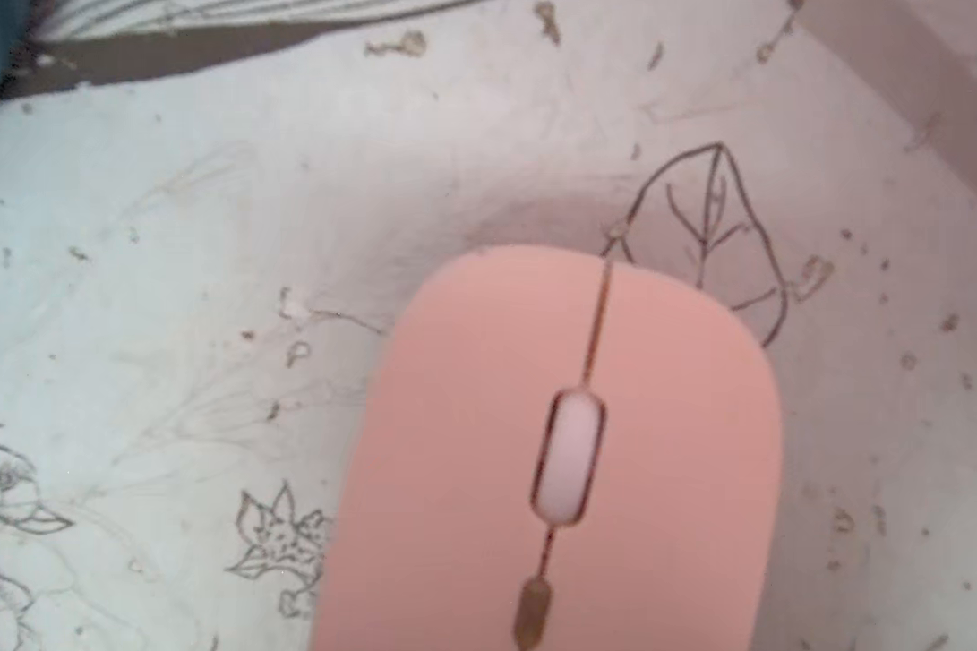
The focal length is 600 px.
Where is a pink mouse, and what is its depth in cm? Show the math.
Location: (548, 557)
Opposite edges: (329, 554), (750, 637)
Size in the image = √((750 − 329)² + (637 − 554)²) = 429 px
Physical size ≈ 5.5 cm
Distance from the camera = focal length × physical size / size in the image = 600 × 5.5 / 429 = 7.7 cm
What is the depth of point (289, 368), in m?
0.101
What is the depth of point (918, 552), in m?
0.093
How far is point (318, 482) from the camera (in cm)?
10.3
